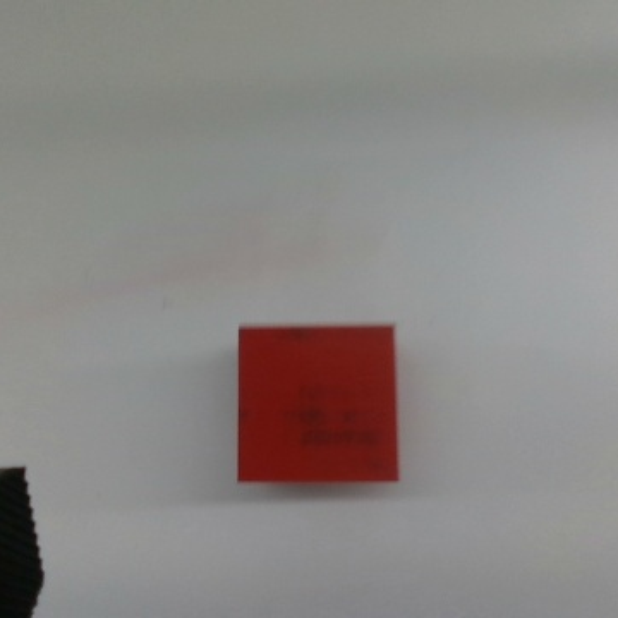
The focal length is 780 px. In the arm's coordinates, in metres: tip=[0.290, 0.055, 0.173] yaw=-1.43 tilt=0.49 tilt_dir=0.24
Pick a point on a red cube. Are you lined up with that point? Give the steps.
Red cube: pixel (318, 404)
Where the gripper would land: (370, 457)
Error right in the image: about -0.018 m
Error up in the image: about 0.018 m
Image right, in the arm's axes = (cos(yaw), sin(yaw)) = (cos(-1.43), sin(-1.43)) = (0.140, -0.990)
Image up, in the arm's axes = (-sin(yaw), cos(yaw)) = (0.990, 0.140)
Move = error right * image right + error up * image up = -0.018 * (0.140, -0.990) + 0.018 * (0.990, 0.140) = (0.015, 0.020) m
Goal = tip + move = (0.290, 0.055) + (0.015, 0.020) = (0.305, 0.075) m
Length of the move = sqrt(0.015^2 + 0.020^2) = 0.025 m
Lined up (within 0.02 m)? 0.025 >= 0.02, so no
